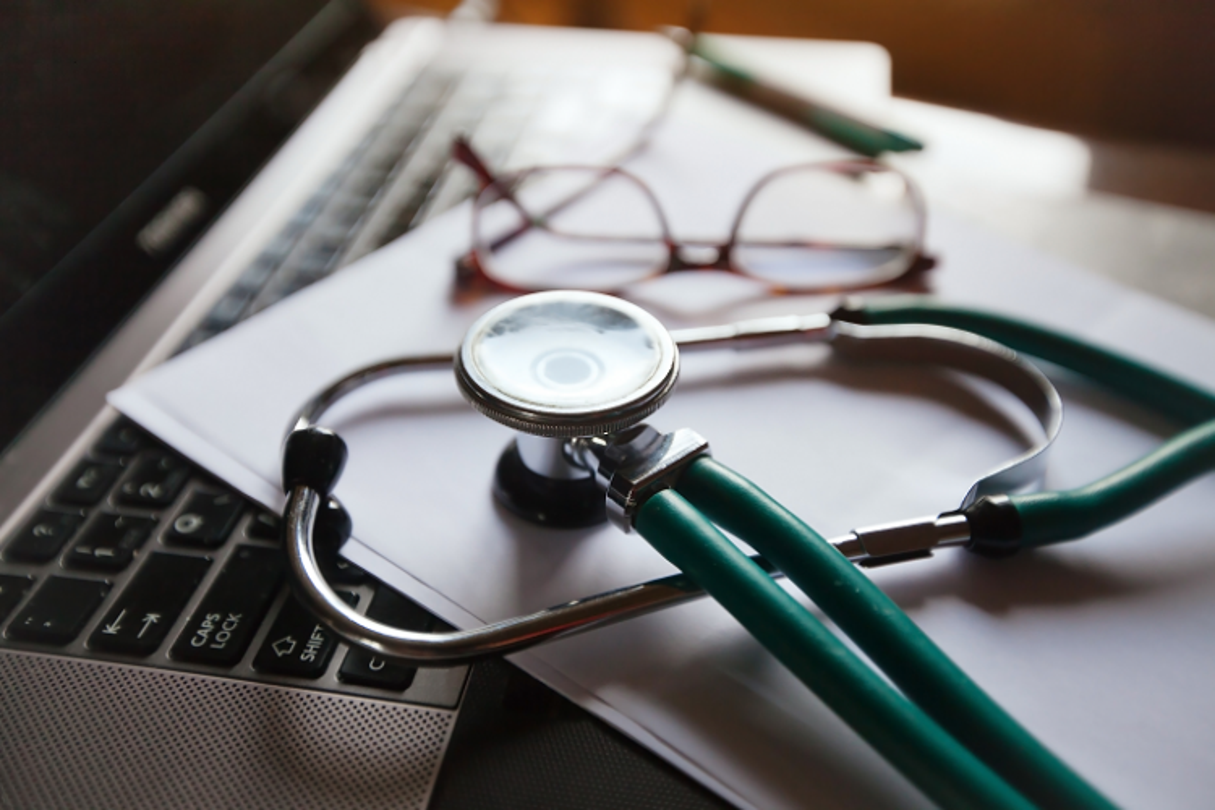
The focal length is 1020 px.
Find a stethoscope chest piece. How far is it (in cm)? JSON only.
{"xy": [562, 391], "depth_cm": 18.2}
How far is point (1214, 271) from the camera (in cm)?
29.7
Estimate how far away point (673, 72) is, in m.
0.40
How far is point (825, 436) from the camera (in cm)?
22.6
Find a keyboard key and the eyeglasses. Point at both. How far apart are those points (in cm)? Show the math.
Keyboard key: pixel (149, 605), depth ≈ 18.2 cm
Eyeglasses: pixel (642, 245), depth ≈ 29.6 cm
Gap in the image plane ≈ 12.4 cm
Depth gap = 29.6 − 18.2 = 11.4 cm
Straight-line distance = √(gap in the image plane² + depth gap²) = √(12.4² + 11.4²) = 16.8 cm
